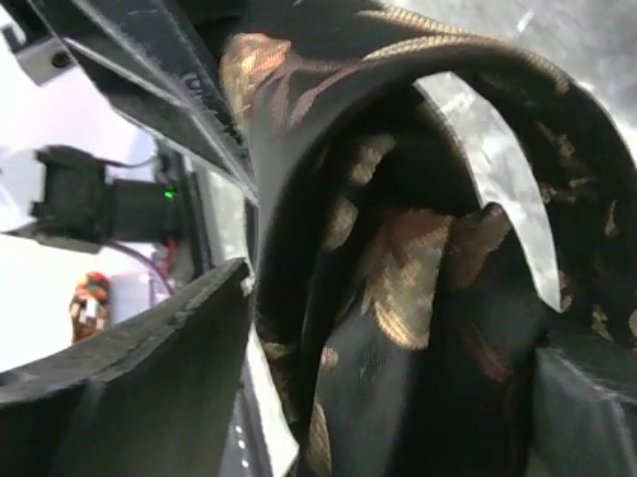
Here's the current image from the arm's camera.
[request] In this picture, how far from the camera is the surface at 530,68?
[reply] 8.2 cm
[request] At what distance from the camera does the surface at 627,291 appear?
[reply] 10.5 cm
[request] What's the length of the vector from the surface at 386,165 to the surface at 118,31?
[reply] 6.1 cm
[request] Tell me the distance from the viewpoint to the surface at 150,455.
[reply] 9.0 cm
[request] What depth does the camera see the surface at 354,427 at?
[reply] 9.0 cm
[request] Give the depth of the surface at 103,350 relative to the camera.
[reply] 9.3 cm
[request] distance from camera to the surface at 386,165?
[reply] 8.5 cm
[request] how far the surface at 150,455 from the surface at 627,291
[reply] 8.5 cm
